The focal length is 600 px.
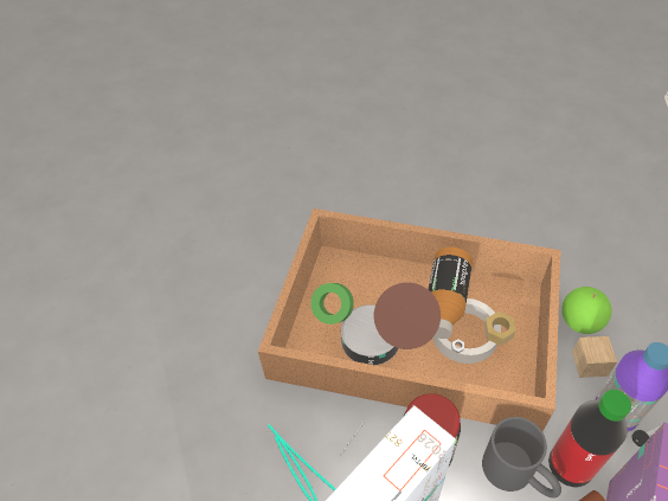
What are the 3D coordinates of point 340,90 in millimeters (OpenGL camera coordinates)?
(16, 329, -1260)

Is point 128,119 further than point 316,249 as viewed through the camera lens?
Yes

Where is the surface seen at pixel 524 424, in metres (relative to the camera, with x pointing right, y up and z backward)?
(0.232, -0.212, -0.712)

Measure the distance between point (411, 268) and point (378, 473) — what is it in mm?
443

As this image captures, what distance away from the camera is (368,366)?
0.763 metres

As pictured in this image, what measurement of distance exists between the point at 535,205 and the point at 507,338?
0.315 meters

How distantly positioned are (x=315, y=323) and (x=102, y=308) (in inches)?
12.58

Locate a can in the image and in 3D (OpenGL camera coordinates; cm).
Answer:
[365, 338], at (4.4, -12.2, -83.3)

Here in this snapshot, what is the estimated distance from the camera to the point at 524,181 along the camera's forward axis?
1.070m

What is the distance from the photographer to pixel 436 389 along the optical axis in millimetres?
746

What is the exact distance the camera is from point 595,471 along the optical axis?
68.4cm

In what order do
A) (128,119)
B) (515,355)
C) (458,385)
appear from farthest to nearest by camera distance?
(128,119) → (515,355) → (458,385)

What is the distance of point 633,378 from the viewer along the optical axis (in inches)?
27.09

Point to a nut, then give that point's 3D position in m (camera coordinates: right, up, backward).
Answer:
(502, 321), at (0.240, -0.101, -0.837)

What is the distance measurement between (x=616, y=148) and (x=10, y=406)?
1085mm

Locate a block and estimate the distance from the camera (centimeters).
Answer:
[593, 357], 79.1 centimeters

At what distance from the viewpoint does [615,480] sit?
0.698 m

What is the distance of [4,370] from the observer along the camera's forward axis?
874mm

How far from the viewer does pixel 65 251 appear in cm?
100.8
